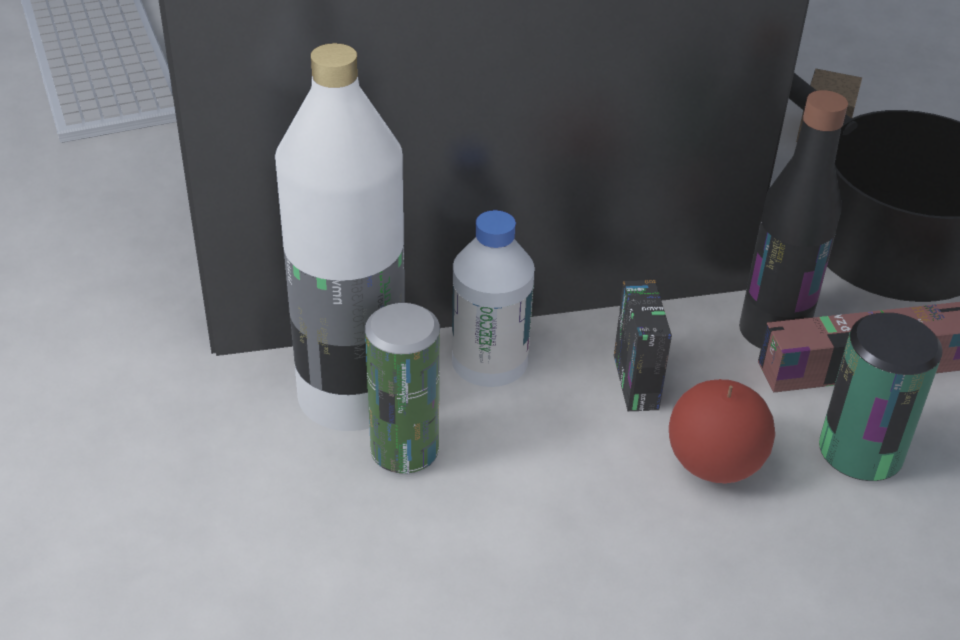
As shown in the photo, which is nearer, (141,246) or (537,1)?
(537,1)

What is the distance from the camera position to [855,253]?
1.17 metres

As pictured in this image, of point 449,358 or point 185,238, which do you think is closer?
point 449,358

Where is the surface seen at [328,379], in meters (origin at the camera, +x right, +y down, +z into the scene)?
(-0.116, 0.045, 0.998)

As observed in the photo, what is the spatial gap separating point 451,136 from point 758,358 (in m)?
0.33

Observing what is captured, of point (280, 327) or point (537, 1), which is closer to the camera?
point (537, 1)

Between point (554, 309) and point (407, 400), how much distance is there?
0.787ft

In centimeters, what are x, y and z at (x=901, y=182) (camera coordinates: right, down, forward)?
(41.2, -13.4, 127.9)

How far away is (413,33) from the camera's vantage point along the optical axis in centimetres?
93.4

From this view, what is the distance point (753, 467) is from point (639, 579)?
123 millimetres

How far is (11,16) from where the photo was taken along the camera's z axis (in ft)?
4.96

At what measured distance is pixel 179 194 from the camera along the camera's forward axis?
1.26 m

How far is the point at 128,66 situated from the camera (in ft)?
4.60

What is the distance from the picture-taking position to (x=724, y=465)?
961mm

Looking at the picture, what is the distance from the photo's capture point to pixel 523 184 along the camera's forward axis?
41.10 inches

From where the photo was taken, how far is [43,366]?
1079mm

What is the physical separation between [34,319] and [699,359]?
1.866ft
